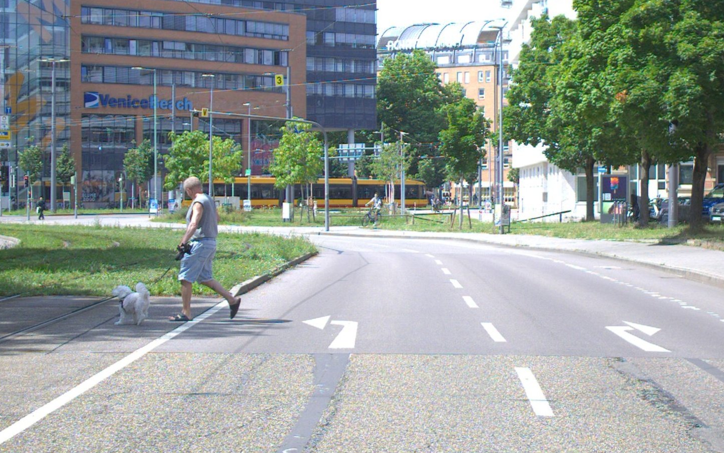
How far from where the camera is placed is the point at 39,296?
24.4 metres

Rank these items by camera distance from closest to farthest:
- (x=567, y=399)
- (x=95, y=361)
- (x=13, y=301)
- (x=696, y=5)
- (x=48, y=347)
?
(x=567, y=399) < (x=95, y=361) < (x=48, y=347) < (x=13, y=301) < (x=696, y=5)

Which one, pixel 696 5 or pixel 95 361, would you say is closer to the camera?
pixel 95 361

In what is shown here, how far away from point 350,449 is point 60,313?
1105 cm

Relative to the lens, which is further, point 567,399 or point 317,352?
point 317,352

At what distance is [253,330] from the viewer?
18.7 metres

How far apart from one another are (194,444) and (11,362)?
204 inches

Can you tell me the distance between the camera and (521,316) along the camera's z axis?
21.8 metres

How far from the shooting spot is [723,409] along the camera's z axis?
12414mm

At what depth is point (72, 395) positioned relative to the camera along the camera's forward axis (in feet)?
42.6

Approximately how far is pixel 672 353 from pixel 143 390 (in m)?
5.92

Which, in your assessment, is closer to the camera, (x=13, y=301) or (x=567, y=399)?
(x=567, y=399)

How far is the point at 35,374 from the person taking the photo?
47.1 ft

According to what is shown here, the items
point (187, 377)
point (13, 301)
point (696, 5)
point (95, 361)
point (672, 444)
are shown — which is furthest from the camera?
point (696, 5)

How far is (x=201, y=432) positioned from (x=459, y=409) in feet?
6.90

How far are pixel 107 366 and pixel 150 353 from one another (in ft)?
3.59

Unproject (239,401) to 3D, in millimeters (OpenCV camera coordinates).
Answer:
(-900, 1273, 12660)

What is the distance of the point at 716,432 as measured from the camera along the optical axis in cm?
1144

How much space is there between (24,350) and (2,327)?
277cm

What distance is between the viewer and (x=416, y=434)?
11.2 meters

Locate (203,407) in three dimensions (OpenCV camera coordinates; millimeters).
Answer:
(-1141, 1288, 12344)

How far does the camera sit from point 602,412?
12.3m

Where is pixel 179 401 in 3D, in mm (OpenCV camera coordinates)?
(-1330, 1272, 12592)
